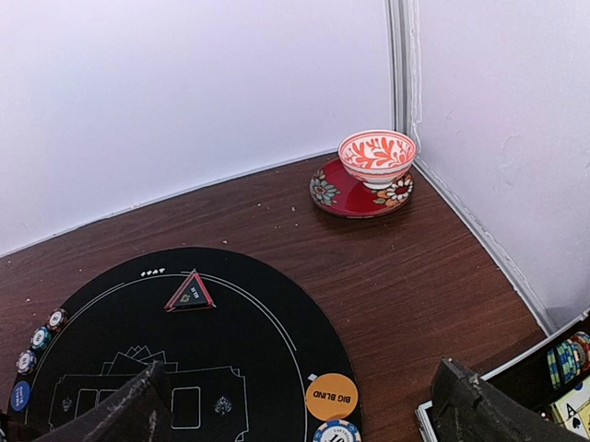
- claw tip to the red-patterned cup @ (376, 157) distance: 44.1 cm
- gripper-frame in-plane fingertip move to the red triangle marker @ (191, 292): 14.0 cm left and 14.9 cm down
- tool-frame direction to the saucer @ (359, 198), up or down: down
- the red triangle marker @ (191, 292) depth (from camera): 37.4 cm
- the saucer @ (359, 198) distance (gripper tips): 38.4 cm
